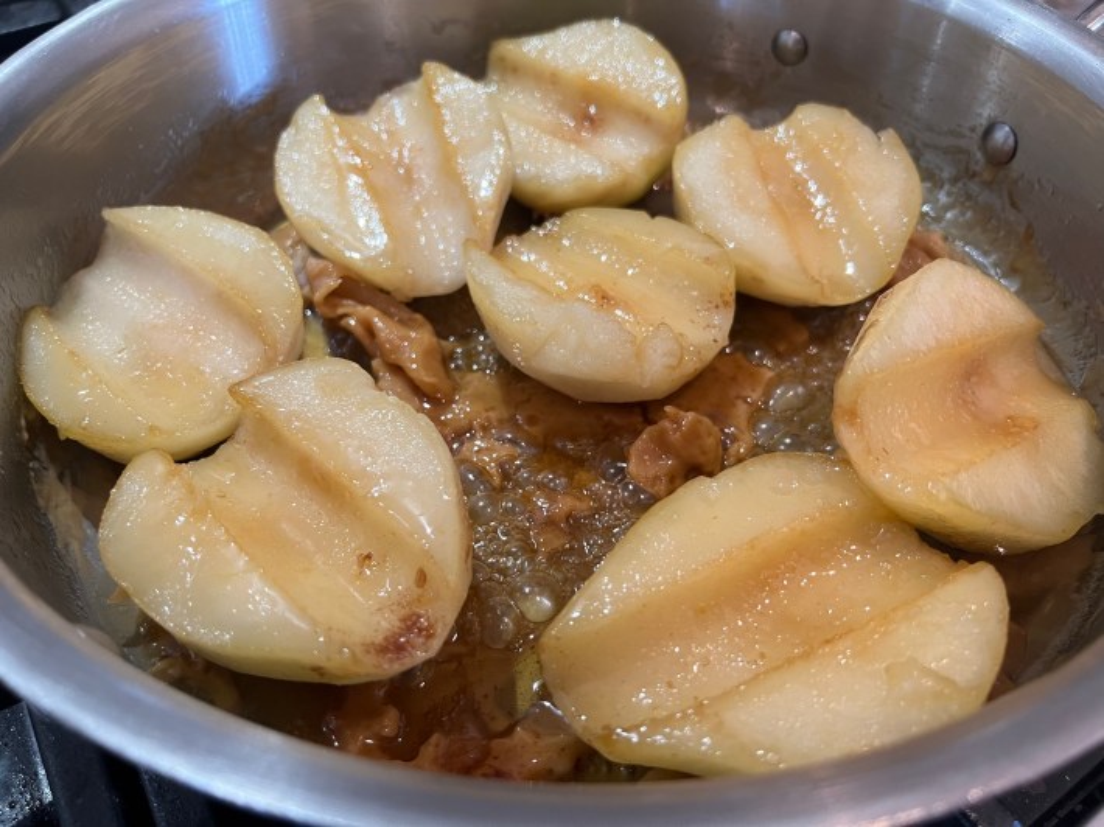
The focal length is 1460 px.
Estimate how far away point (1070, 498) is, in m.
0.264
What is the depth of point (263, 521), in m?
0.255
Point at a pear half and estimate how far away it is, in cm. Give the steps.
Position in the image: (772, 627)
Edges: (538, 650), (1005, 599)
Span in the image = sqrt((1005 - 538)^2 + (650 - 599)^2) = 470 px
Real span ≈ 7.8 cm
Depth = focal length * real span / span in the image = 1460 * 7.8 / 470 = 24.2 cm
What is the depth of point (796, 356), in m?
0.311
